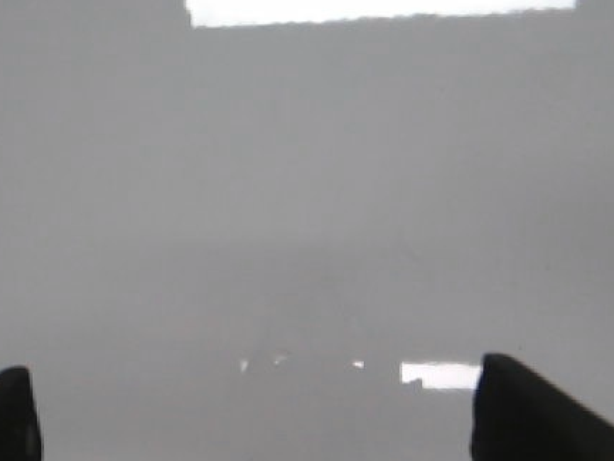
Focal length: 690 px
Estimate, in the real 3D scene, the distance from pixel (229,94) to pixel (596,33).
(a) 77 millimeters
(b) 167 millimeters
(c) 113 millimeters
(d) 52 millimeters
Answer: (b)
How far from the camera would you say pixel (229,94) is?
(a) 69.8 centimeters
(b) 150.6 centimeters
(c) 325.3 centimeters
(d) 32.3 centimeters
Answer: (d)
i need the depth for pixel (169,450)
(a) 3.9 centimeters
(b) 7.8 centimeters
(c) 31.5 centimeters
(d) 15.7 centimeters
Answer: (c)
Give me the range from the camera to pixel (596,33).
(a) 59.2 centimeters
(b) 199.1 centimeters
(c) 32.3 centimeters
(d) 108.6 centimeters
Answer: (c)
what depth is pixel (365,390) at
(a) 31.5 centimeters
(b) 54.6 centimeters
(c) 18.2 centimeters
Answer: (a)
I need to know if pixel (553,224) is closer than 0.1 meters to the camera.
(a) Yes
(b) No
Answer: (b)
